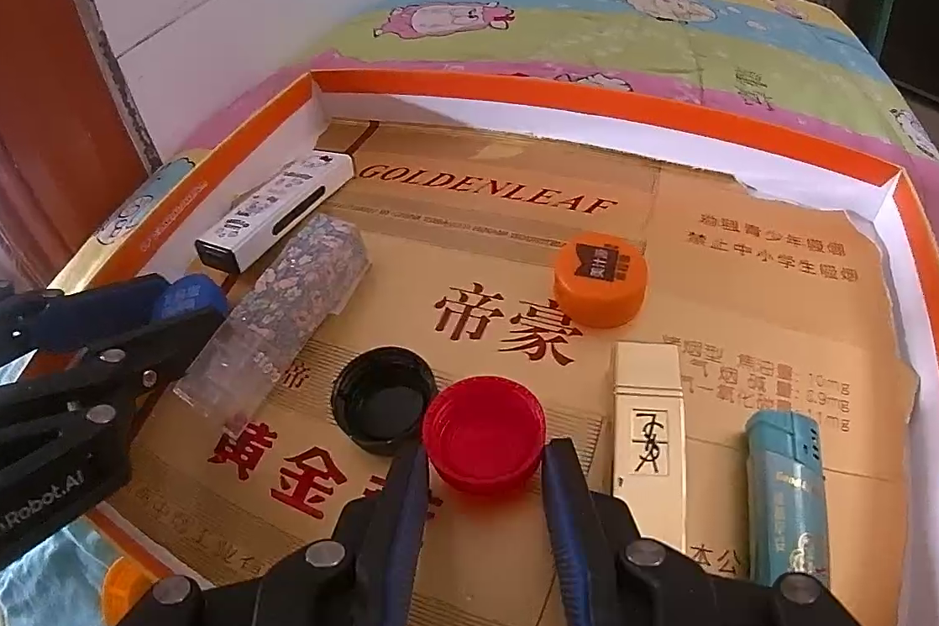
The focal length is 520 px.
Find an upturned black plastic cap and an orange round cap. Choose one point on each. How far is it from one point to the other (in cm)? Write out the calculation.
Upturned black plastic cap: pixel (381, 397), depth ≈ 14.9 cm
Orange round cap: pixel (597, 276), depth ≈ 15.5 cm
Difference in the image plane ≈ 7.4 cm
Depth difference = 15.5 - 14.9 = 0.6 cm
Straight-line distance = √(difference in the image plane² + depth difference²) = √(7.4² + 0.6²) = 7.4 cm
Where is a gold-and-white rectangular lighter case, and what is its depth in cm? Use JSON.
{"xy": [649, 427], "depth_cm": 12.0}
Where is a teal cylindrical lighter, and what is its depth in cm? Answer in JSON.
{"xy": [786, 491], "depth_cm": 11.1}
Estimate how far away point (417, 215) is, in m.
0.20
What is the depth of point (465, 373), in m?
0.15
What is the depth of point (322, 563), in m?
0.07
